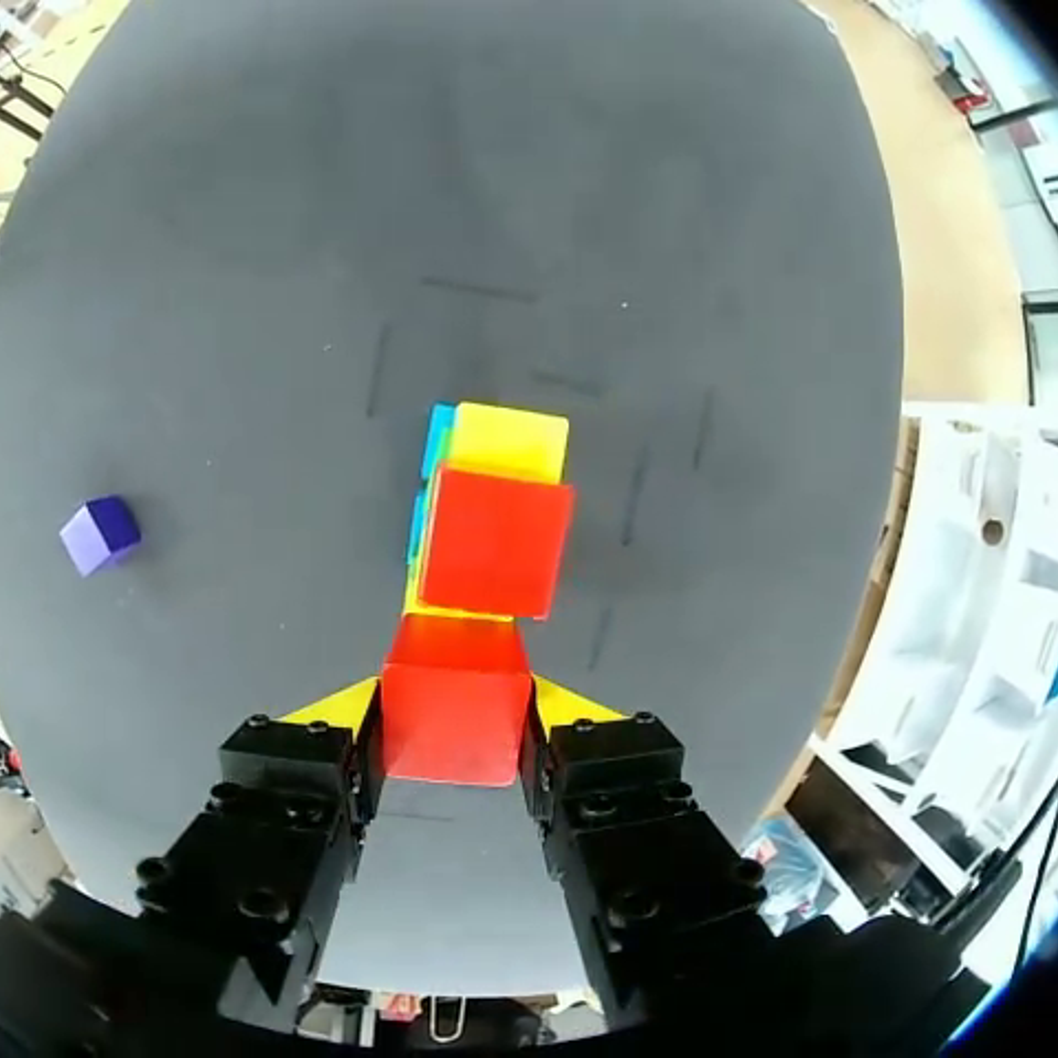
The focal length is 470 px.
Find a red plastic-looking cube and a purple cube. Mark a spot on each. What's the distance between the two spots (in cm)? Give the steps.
Red plastic-looking cube: at (494, 527), depth: about 9.9 cm
Purple cube: at (104, 534), depth: about 18.0 cm
Difference in the image plane: about 18.7 cm
Depth difference = 18.0 - 9.9 = 8.1 cm
Straight-line distance = sqrt(difference in the image plane^2 + depth difference^2) = sqrt(18.7^2 + 8.1^2) = 20.4 cm
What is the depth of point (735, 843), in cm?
27.0
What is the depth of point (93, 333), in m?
0.187
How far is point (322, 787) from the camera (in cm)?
6.9
